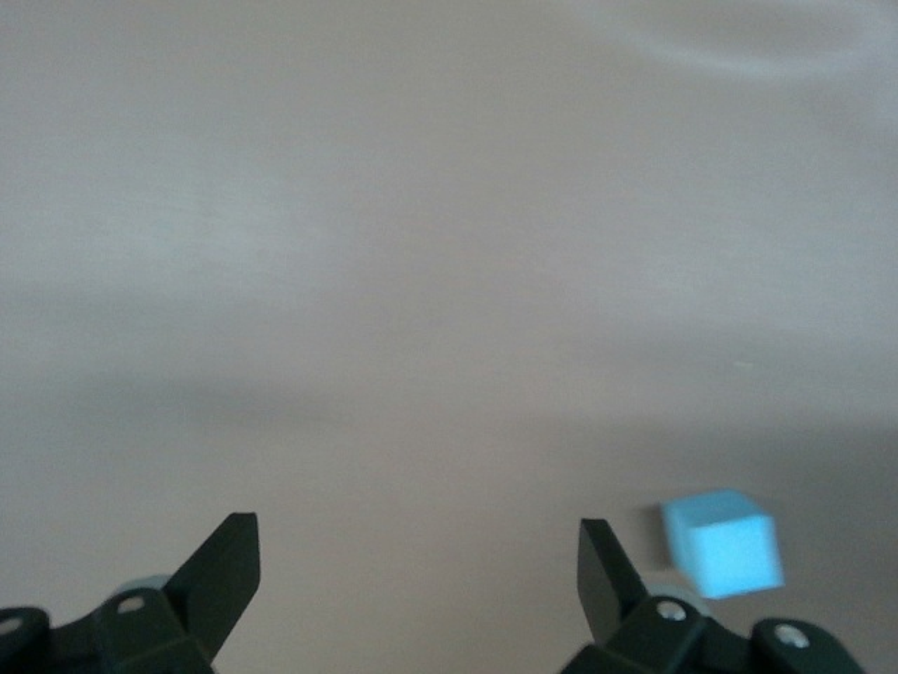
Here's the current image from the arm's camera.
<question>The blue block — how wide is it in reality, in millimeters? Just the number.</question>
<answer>84</answer>
